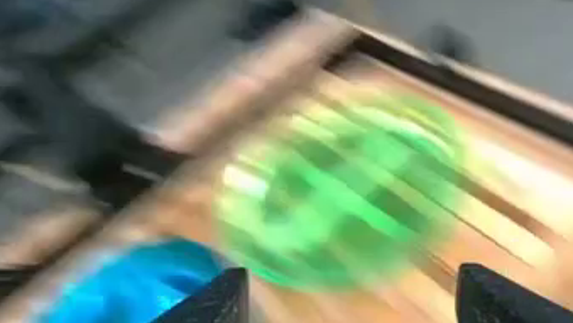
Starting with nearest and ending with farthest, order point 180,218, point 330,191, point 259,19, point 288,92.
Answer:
1. point 330,191
2. point 180,218
3. point 288,92
4. point 259,19

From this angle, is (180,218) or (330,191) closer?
(330,191)

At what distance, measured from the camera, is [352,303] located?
29.5 cm

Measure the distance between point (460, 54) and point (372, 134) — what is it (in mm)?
360

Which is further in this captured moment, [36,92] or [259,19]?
[259,19]

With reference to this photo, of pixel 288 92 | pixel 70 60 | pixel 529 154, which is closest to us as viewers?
pixel 529 154

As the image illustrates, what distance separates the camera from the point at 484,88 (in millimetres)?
627

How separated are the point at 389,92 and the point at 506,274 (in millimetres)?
464

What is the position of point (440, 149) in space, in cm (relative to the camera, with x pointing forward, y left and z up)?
(33.7, -9.5, 0.7)

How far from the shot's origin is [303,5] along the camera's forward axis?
3165 millimetres

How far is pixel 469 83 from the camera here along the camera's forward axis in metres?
0.64

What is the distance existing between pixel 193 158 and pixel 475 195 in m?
0.52

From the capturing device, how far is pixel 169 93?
2942 millimetres

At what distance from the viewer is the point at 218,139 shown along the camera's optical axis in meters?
0.79

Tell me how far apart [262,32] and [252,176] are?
8.690 ft

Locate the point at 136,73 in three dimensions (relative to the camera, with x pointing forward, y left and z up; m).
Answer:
(3.304, 0.882, 0.512)

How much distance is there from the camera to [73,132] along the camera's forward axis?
621 millimetres

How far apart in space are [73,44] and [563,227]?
82.7cm

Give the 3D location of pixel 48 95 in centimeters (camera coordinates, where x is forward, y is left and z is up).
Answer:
(63.9, 27.1, 7.4)

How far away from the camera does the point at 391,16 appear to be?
2.69m

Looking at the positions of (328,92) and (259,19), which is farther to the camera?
(259,19)

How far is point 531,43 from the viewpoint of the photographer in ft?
6.92

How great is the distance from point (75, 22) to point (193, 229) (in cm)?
67.4
